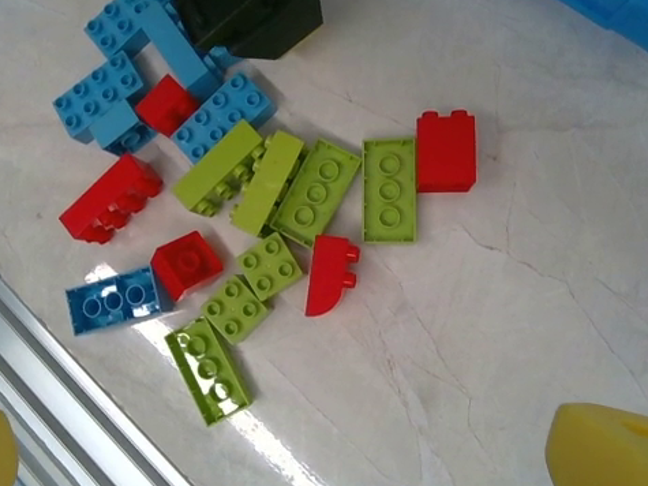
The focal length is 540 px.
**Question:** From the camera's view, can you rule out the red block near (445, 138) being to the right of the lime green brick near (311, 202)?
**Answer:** no

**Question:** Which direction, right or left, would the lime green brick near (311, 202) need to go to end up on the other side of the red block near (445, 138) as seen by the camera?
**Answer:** right

